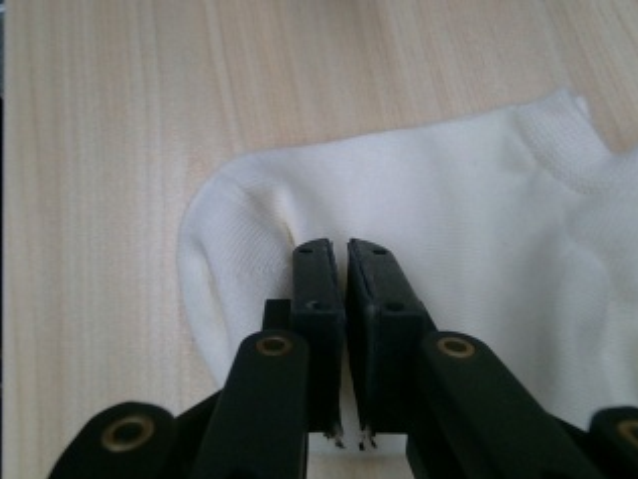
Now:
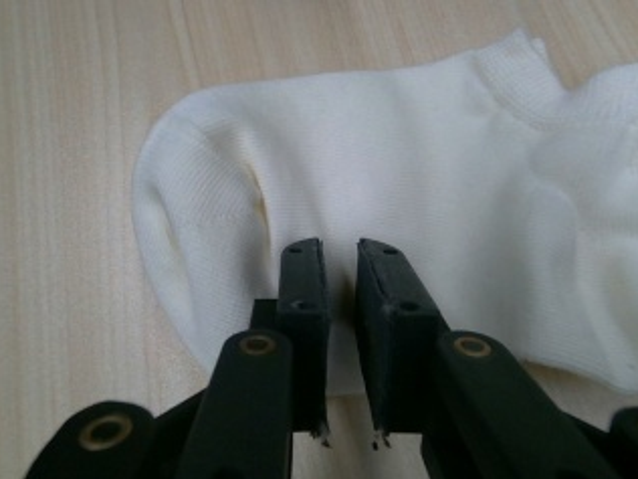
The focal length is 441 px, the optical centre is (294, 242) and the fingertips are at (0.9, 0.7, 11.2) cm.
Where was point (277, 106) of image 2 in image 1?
[315, 169]
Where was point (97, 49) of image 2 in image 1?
[141, 90]
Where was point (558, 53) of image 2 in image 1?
[602, 112]
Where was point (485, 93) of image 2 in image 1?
[525, 151]
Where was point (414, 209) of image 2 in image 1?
[449, 265]
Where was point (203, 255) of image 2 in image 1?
[241, 305]
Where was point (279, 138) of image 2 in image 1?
[316, 198]
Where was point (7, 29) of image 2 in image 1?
[57, 66]
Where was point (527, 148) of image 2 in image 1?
[566, 210]
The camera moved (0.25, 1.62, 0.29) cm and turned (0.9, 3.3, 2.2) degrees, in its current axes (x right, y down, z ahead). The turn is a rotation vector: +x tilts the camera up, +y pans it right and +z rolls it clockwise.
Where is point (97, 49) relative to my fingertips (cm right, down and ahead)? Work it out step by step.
Same point in image 1: (141, 90)
Lens distortion: small
Corrected for the turn = (141, 90) rotated by (-0.9, -3.3, -2.2) degrees = (107, 101)
Disparity in y = 101 - 49 = 52 px
Pixels from centre = 101 - 242 = -141 px
Depth = (focal length * move down - pixels from centre * move ahead) / disparity = (441 * 1.62 - (-141) * 0.29) / 52 = (714.42 - (-40.89)) / 52 = 755.31 / 52 = 14.5 cm
Right of the camera = (x - centre x) * depth / focal length = (97 - 294) * 14.5 / 441 = -6.5 cm
Down from the camera = (y - centre y) * depth / focal length = (49 - 242) * 14.5 / 441 = -6.3 cm
Offset = (right, down, depth) - fingertips = (-6.5, -6.3, 14.5) - (0.9, 0.7, 11.2) = (-7.4, -7.0, 3.3) cm
Would the fingertips close on that exact spot? no
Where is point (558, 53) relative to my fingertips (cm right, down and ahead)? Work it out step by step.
Same point in image 1: (602, 112)
Lens distortion: small
Corrected for the turn = (602, 112) rotated by (-0.9, -3.3, -2.2) degrees = (560, 113)
Disparity in y = 113 - 53 = 60 px
Pixels from centre = 113 - 242 = -129 px
Depth = (focal length * move down - pixels from centre * move ahead) / disparity = (441 * 1.62 - (-129) * 0.29) / 60 = (714.42 - (-37.41)) / 60 = 751.83 / 60 = 12.5 cm
Right of the camera = (x - centre x) * depth / focal length = (558 - 294) * 12.5 / 441 = 7.5 cm
Down from the camera = (y - centre y) * depth / focal length = (53 - 242) * 12.5 / 441 = -5.4 cm
Offset = (right, down, depth) - fingertips = (7.5, -5.4, 12.5) - (0.9, 0.7, 11.2) = (6.6, -6.1, 1.3) cm
Would the fingertips close on that exact spot? no
